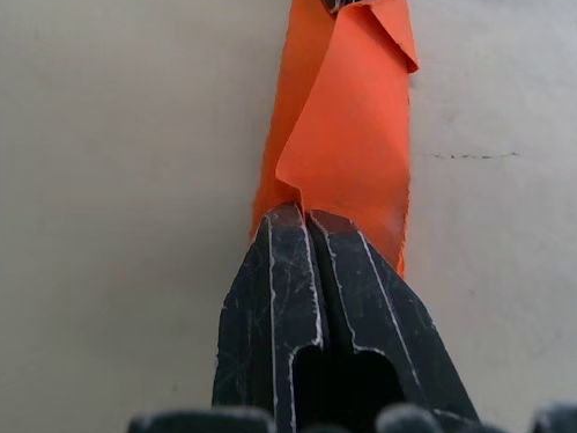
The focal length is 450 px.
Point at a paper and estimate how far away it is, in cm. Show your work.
Position in the image: (349, 129)
Edges: (275, 99), (408, 124)
Span in pixels = √((408 − 275)² + (124 − 99)²) = 135 px
Real span ≈ 3.7 cm
Distance = focal length × real span / span in pixels = 450 × 3.7 / 135 = 12.3 cm
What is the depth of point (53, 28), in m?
0.116
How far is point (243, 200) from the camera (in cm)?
10.8
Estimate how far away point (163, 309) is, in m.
0.092
